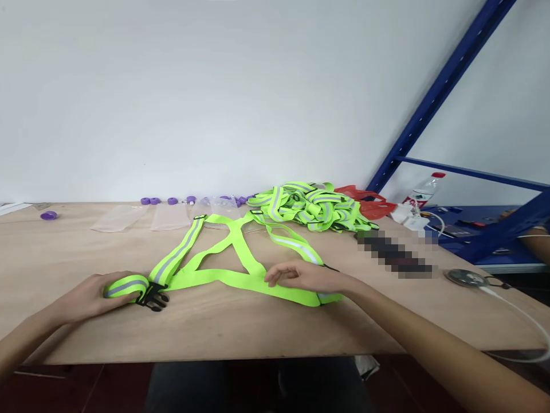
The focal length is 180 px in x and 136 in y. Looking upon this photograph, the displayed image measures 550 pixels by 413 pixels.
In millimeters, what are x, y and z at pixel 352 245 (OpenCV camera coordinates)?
(217, 157, 633)

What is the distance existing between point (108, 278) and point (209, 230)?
30.0 cm

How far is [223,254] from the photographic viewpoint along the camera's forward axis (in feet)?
1.466

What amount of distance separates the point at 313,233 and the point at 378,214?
0.312 meters

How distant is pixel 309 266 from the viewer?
0.359 m

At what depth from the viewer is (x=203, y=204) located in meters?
0.670

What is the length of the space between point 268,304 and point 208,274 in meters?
0.138

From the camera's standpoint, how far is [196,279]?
35.2 cm

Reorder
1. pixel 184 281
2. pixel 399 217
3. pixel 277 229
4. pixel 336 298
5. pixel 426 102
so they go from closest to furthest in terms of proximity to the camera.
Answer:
pixel 184 281 < pixel 336 298 < pixel 277 229 < pixel 426 102 < pixel 399 217

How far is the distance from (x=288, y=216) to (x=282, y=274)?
27.1 cm

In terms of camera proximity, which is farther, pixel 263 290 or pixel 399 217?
pixel 399 217

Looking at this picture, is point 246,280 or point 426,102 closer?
point 246,280

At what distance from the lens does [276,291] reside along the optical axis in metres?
0.372

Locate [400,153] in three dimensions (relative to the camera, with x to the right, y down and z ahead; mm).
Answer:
(422, -251, 793)

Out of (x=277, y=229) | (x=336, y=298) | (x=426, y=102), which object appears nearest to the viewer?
(x=336, y=298)

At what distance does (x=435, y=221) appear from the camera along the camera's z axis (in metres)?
0.901

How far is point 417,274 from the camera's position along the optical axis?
54.3cm

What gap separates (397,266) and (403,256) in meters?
0.038

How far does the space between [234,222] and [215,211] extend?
0.093m

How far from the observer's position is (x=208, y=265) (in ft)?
1.296

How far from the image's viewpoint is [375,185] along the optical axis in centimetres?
88.9

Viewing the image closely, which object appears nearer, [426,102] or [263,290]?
[263,290]

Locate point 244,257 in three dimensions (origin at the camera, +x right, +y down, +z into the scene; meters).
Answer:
(-0.079, 0.168, 0.440)
